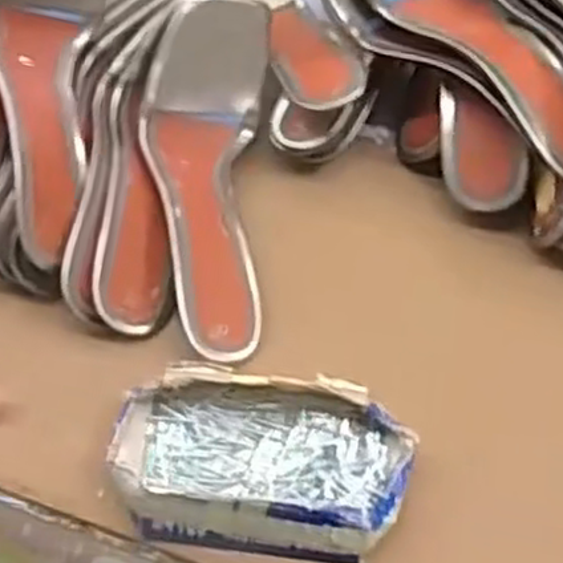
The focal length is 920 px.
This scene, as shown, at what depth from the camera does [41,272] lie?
1.631 ft

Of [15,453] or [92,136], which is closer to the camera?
[15,453]

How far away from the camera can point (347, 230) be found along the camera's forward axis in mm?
553

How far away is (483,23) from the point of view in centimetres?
54.8

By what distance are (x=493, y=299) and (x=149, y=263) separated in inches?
7.49

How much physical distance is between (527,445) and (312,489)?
0.112 metres

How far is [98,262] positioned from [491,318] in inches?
8.44

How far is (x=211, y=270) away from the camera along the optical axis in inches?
19.74

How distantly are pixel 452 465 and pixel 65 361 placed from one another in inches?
8.03

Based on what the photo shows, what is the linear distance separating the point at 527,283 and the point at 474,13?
0.165m

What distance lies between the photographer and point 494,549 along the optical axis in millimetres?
438

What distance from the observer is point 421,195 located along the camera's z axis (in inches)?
22.31

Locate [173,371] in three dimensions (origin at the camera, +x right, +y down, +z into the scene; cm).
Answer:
(-5.4, 4.3, 45.7)

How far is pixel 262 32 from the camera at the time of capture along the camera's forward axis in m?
0.566

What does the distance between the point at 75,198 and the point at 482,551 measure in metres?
0.270

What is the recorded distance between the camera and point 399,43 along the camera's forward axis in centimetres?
54.5

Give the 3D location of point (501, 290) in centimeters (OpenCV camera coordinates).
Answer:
(12.1, 0.3, 52.6)

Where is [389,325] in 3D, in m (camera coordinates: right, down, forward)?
(0.058, 0.023, 0.518)

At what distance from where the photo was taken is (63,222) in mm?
497
